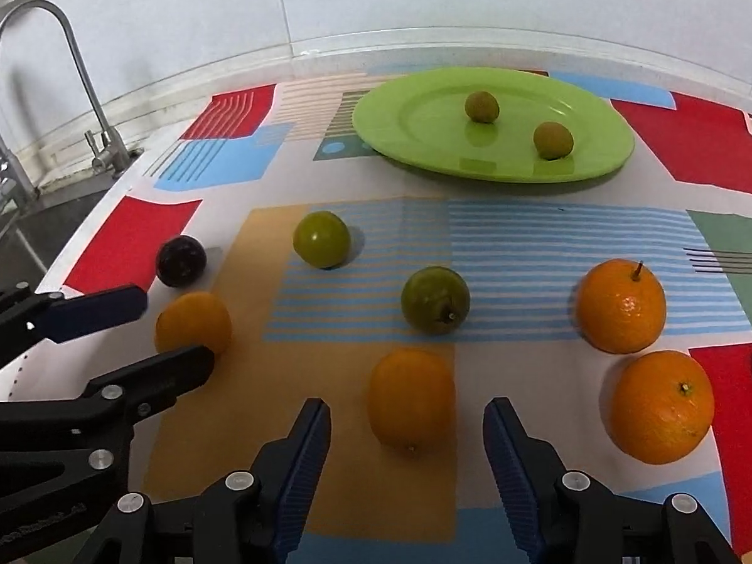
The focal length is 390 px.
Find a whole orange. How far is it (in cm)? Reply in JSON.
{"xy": [413, 393], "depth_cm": 11.8}
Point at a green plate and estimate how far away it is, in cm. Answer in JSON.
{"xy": [413, 118], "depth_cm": 28.5}
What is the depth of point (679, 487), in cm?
10.8
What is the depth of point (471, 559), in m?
0.104
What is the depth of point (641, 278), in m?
0.130
